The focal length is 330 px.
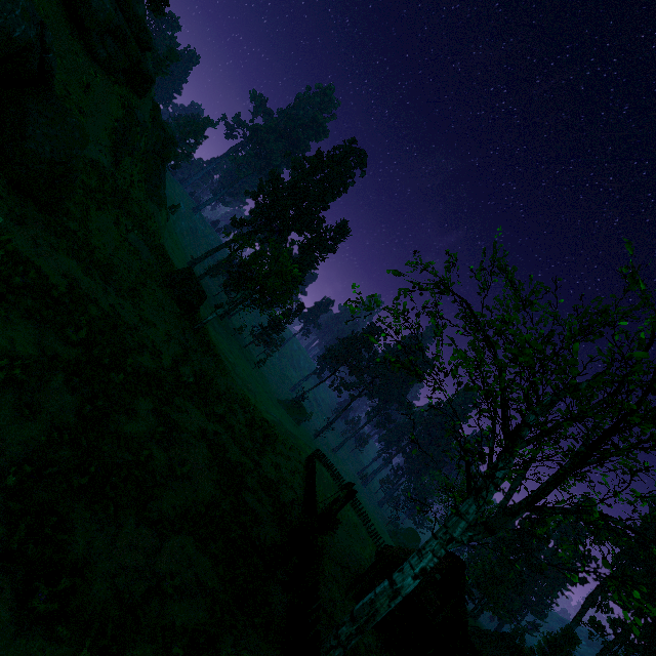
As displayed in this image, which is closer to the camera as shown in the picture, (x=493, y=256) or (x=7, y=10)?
(x=493, y=256)

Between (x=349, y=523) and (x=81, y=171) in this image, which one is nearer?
(x=81, y=171)

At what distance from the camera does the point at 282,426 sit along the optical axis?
40219mm

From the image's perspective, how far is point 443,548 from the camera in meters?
9.78

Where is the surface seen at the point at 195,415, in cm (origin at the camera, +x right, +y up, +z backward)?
(-658, -435, -1627)

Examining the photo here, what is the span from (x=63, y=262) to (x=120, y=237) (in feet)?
22.1

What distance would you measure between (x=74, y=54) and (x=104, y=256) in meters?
12.5

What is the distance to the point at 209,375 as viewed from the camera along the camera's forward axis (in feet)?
76.3

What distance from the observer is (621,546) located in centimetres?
6675

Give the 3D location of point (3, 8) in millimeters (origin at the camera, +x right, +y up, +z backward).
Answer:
(-11081, 10906, -11203)

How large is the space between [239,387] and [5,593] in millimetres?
32102

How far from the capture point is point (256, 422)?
90.9ft

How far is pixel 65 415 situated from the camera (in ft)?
28.9

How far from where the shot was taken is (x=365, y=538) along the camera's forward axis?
42781 mm

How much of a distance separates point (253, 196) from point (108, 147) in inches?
1289

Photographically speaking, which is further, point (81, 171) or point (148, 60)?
point (148, 60)

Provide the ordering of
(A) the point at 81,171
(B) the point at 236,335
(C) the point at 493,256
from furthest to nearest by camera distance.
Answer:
(B) the point at 236,335
(A) the point at 81,171
(C) the point at 493,256

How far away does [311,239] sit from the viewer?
65938 millimetres

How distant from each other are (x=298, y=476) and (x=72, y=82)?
1291 inches

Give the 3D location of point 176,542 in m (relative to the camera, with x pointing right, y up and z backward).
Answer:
(-4.20, -5.96, -9.10)

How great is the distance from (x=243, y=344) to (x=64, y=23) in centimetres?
5829

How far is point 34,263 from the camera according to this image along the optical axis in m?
11.9

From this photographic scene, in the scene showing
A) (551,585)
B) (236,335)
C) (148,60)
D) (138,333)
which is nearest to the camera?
(138,333)
